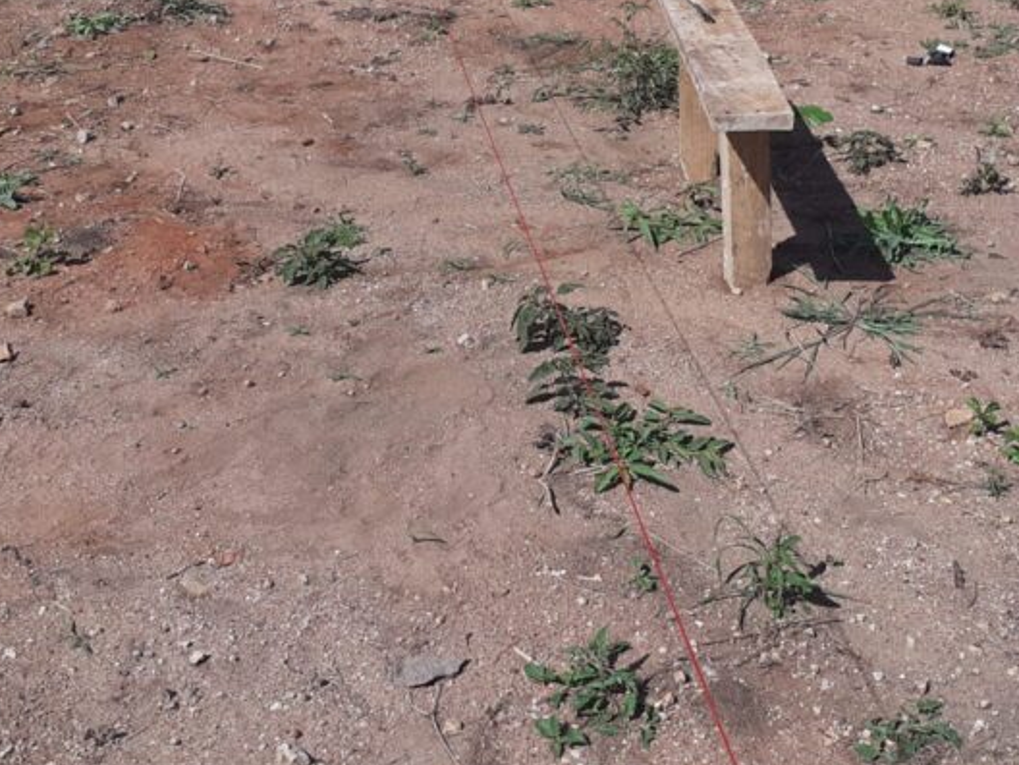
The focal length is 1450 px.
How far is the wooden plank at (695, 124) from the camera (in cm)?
408.2
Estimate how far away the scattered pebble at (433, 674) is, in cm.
252.5
